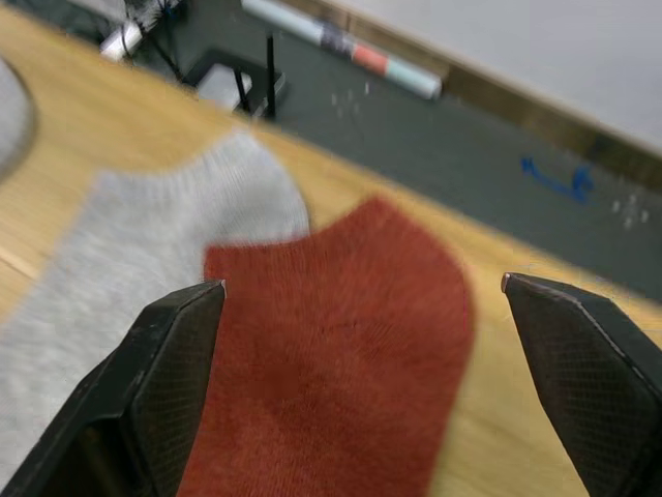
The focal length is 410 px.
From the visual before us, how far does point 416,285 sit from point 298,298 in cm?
4.4

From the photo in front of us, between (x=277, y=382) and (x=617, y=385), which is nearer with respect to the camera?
(x=617, y=385)

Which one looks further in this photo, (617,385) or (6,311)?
(6,311)

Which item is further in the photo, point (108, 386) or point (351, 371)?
point (351, 371)

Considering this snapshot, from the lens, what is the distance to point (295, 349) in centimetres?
14.1

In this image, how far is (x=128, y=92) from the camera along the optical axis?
0.620 feet

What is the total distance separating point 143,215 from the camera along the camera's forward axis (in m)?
0.161

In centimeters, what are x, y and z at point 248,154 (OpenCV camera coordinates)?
(-3.5, -3.8, 17.1)

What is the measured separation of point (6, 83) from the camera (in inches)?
7.12

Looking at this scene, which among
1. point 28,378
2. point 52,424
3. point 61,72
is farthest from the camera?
point 61,72

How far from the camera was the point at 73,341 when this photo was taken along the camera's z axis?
0.140 meters

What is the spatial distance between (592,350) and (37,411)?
0.158 meters

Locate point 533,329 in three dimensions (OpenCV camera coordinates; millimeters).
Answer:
(46, 19, 91)

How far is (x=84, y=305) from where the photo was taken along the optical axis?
14.6cm

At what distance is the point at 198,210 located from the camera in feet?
0.527

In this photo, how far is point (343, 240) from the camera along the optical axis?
15.6 cm

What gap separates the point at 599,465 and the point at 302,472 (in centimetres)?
8.6

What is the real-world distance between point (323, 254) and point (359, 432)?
0.064m

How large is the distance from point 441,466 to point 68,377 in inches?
4.95

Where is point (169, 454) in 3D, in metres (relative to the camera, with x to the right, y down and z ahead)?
(-0.028, 0.035, 0.068)

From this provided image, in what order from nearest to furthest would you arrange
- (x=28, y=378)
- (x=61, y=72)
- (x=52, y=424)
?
(x=52, y=424) < (x=28, y=378) < (x=61, y=72)

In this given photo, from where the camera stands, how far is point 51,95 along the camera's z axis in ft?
0.611

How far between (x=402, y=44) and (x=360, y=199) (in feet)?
3.233
